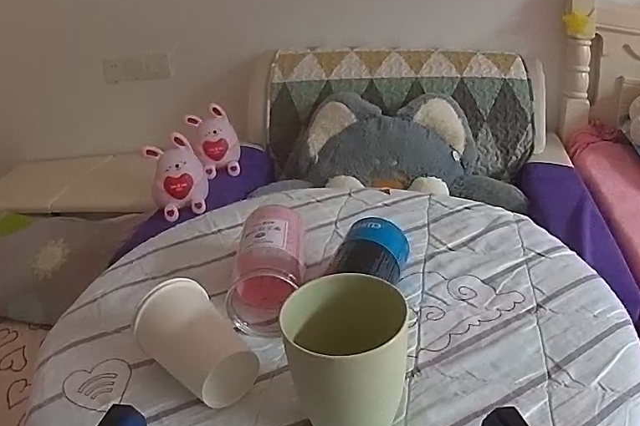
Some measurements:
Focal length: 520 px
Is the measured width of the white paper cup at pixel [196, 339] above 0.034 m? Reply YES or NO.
YES.
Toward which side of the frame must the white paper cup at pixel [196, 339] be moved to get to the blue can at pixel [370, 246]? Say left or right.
right
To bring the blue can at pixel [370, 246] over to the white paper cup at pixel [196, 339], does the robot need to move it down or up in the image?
down
